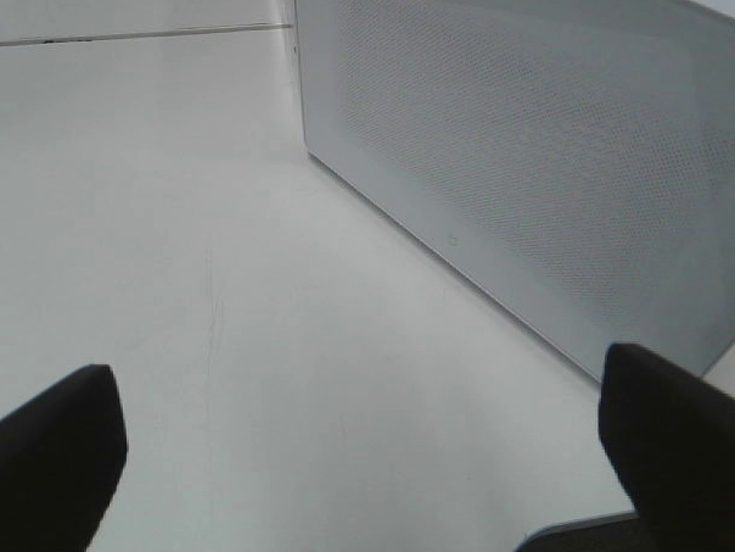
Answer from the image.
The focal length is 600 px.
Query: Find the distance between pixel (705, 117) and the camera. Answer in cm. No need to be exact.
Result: 25 centimetres
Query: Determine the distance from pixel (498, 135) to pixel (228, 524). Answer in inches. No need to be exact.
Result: 11 inches
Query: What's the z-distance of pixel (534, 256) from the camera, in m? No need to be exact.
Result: 0.38 metres
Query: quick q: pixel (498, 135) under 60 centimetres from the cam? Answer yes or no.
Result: Yes
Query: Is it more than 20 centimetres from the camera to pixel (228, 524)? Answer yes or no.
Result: Yes
